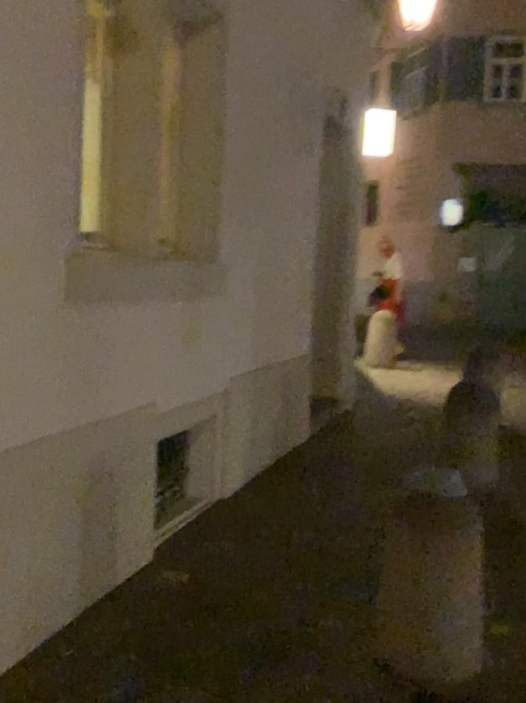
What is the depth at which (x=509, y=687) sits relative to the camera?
4.05 meters

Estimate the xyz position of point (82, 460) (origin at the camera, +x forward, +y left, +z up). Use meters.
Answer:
(4.40, 0.69, -0.42)

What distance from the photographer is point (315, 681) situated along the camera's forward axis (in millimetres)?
3950

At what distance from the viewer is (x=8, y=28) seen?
141 inches

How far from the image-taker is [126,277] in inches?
187

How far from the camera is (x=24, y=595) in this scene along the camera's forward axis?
3957mm

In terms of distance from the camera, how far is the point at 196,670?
3.95 meters

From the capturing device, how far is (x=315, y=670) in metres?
4.04

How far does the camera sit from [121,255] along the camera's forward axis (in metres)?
4.85

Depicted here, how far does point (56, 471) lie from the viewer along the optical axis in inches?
164
